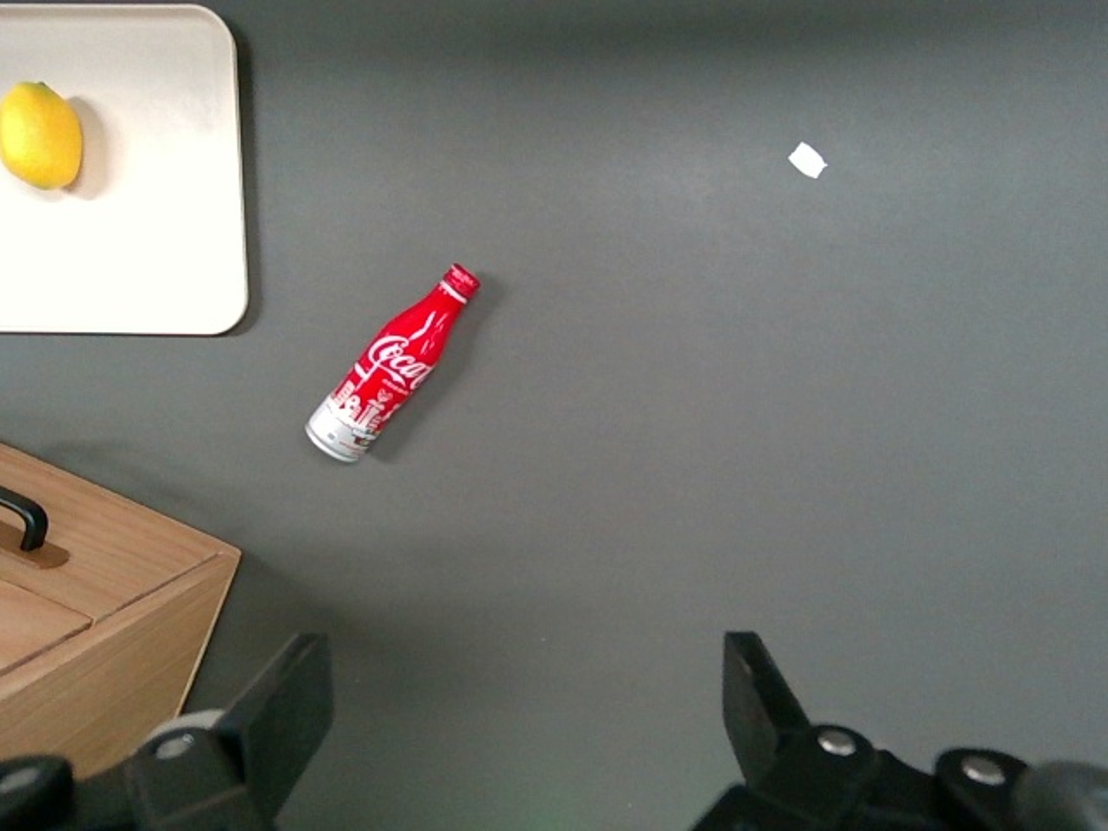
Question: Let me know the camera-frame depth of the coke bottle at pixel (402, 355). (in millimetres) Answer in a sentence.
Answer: The z-distance from the camera to the coke bottle at pixel (402, 355) is 532 mm.

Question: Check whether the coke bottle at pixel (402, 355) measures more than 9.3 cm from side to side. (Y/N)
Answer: N

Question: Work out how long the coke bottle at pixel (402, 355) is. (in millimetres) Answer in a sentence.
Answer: Measured end to end, the coke bottle at pixel (402, 355) is approximately 187 mm.

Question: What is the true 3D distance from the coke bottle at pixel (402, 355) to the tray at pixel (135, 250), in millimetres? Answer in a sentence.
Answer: The vector from the coke bottle at pixel (402, 355) to the tray at pixel (135, 250) has a length of 265 mm.

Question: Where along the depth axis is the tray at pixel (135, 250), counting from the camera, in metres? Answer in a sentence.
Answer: From the lens, the tray at pixel (135, 250) is about 0.574 m away.

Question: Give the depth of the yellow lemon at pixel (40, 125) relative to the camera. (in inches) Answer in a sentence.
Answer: Measured from the camera, the yellow lemon at pixel (40, 125) is 20.7 in away.

